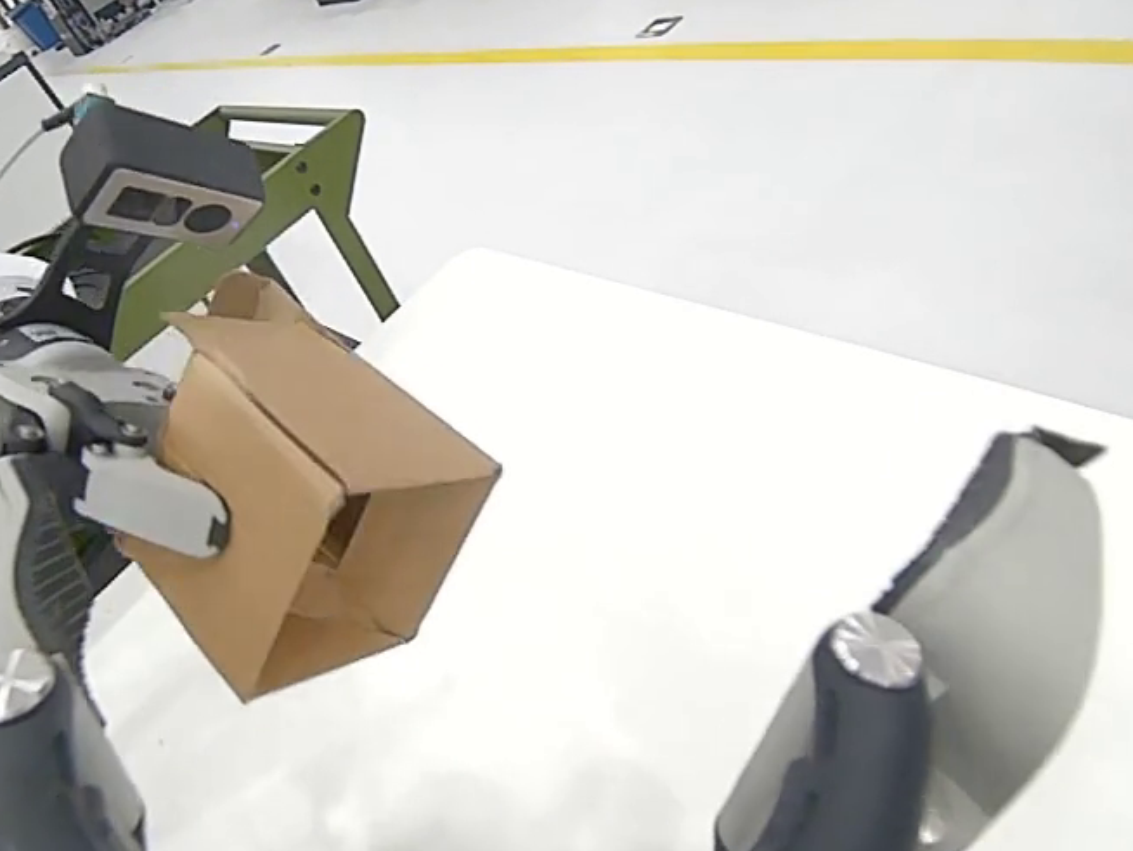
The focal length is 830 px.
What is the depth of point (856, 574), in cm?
46.4
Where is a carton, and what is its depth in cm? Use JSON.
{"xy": [336, 434], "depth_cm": 26.3}
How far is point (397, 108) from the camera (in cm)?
311.7
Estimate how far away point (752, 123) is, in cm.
200.2
